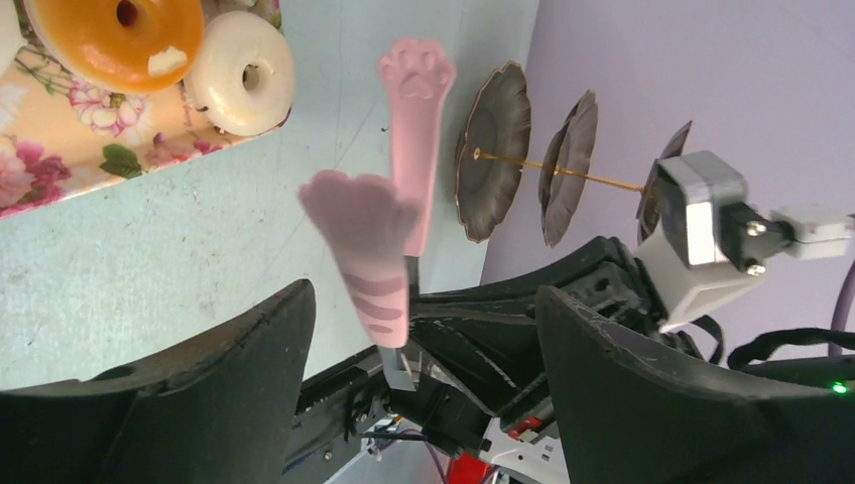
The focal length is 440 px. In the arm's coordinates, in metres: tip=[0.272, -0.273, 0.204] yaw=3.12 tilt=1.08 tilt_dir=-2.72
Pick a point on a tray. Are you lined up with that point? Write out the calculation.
Tray: at (87, 136)
Where the gripper would land if lowered vertically: (119, 189)
Gap right in the picture: about -0.007 m
Gap up in the picture: about 0.031 m
Picture right, in the arm's axes = (cos(yaw), sin(yaw)) = (cos(3.12), sin(3.12)) = (-1.000, 0.022)
Picture up, in the arm's axes = (-sin(yaw), cos(yaw)) = (-0.022, -1.000)
Move = gap right * picture right + gap up * picture up = -0.007 * (-1.000, 0.022) + 0.031 * (-0.022, -1.000) = (0.006, -0.031) m
Target = tip + move = (0.272, -0.273) + (0.006, -0.031) = (0.278, -0.304) m
Length of the move = sqrt(0.006^2 + (-0.031)^2) = 0.032 m
Lined up (within 0.02 m)? 0.032 >= 0.02, so no
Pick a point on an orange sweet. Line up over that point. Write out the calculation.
Orange sweet: at (108, 37)
Where the gripper would land if lowered vertically: (119, 189)
Gap right in the picture: about 0.001 m
Gap up in the picture: about 0.076 m
Picture right, in the arm's axes = (cos(yaw), sin(yaw)) = (cos(3.12), sin(3.12)) = (-1.000, 0.022)
Picture up, in the arm's axes = (-sin(yaw), cos(yaw)) = (-0.022, -1.000)
Move = gap right * picture right + gap up * picture up = 0.001 * (-1.000, 0.022) + 0.076 * (-0.022, -1.000) = (-0.003, -0.076) m
Target = tip + move = (0.272, -0.273) + (-0.003, -0.076) = (0.269, -0.349) m
Length of the move = sqrt((-0.003)^2 + (-0.076)^2) = 0.076 m
Lined up before moving (within 0.02 m)? 0.076 >= 0.02, so no
